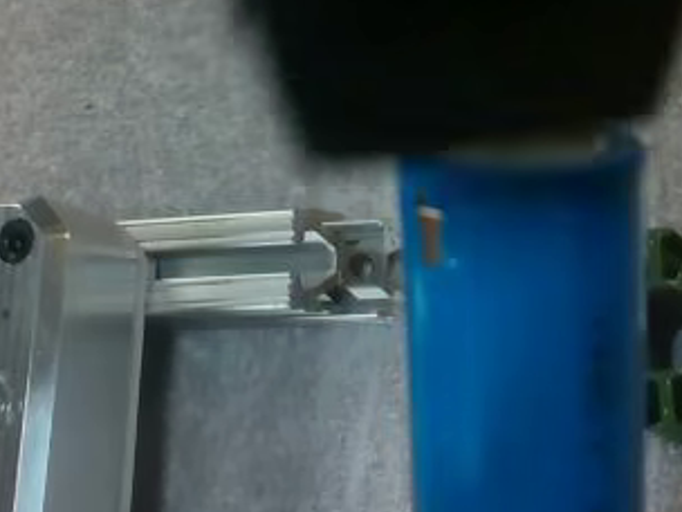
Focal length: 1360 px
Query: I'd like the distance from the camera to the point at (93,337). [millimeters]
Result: 320 millimeters.
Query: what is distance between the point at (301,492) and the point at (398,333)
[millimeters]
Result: My estimate is 45 millimeters.
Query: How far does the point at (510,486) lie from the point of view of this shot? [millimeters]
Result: That's 83 millimeters.
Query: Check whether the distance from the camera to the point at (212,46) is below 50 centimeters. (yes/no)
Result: yes
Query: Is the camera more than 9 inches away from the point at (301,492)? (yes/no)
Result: yes
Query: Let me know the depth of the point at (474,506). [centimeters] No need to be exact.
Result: It's 8 centimeters away.
